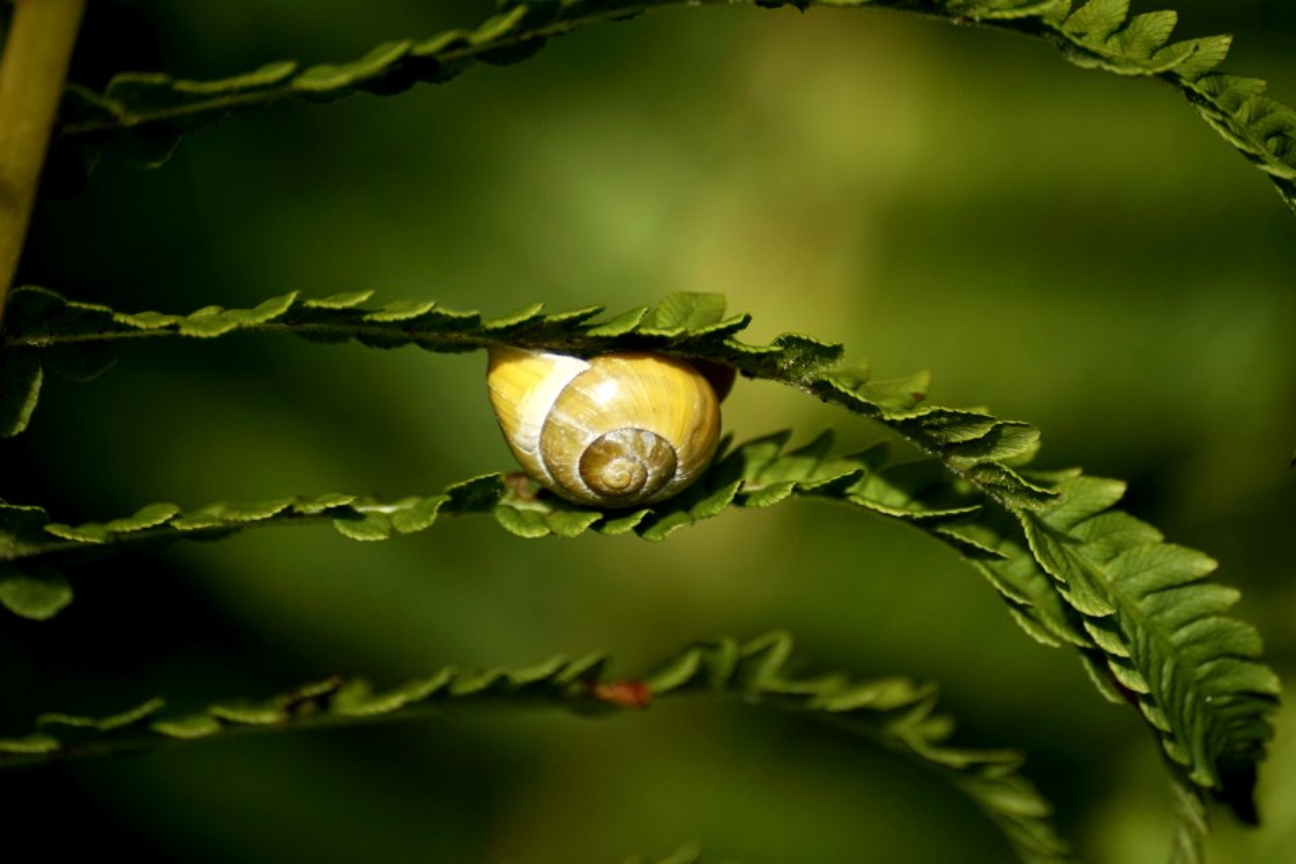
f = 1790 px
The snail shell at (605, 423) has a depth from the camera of 15 centimetres.
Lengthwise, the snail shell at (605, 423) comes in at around 2 centimetres.
